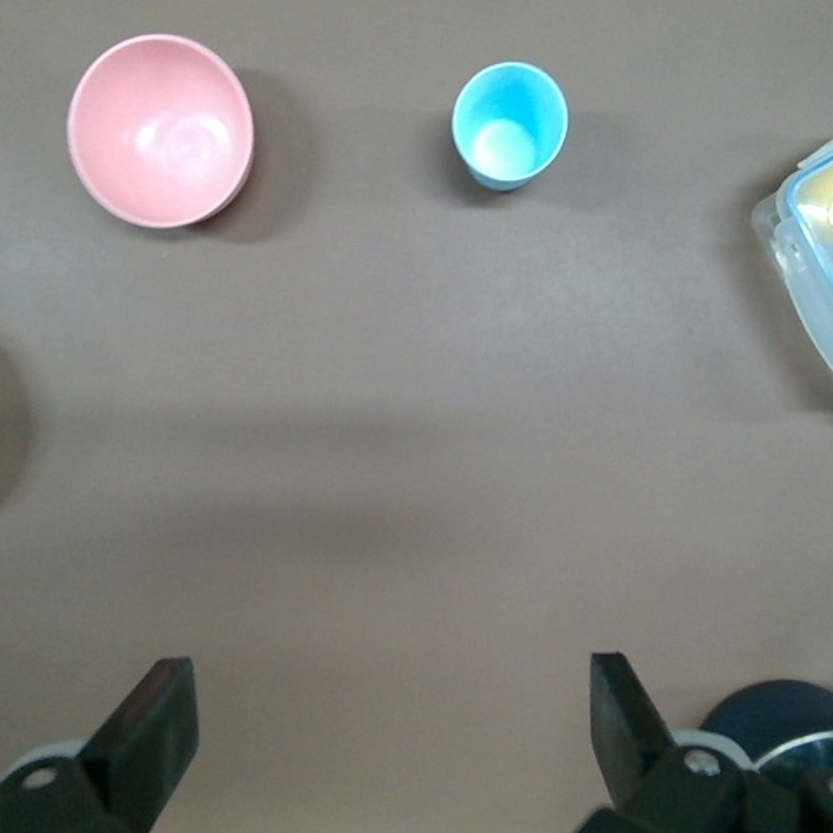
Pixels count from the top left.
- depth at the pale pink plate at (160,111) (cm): 52.9
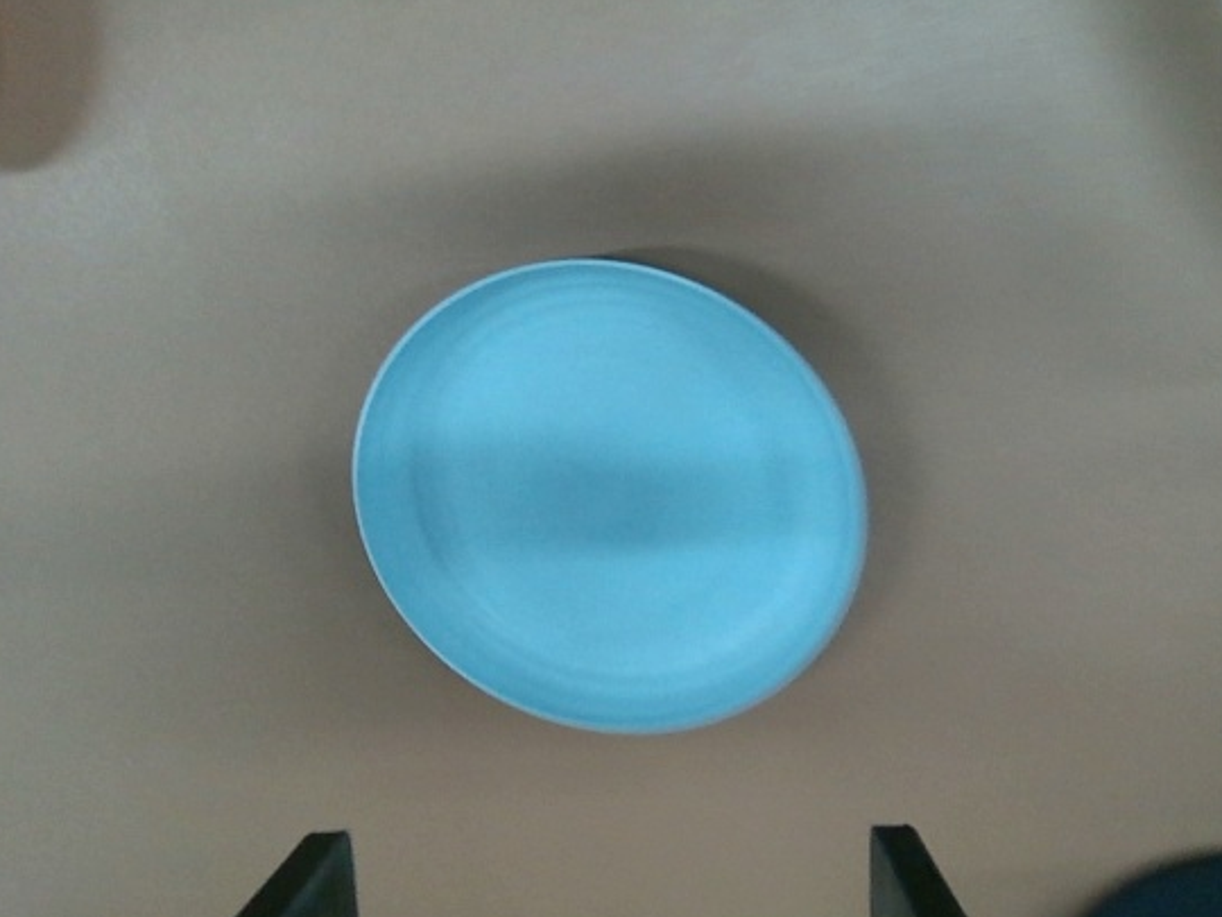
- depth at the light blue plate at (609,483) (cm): 36.0
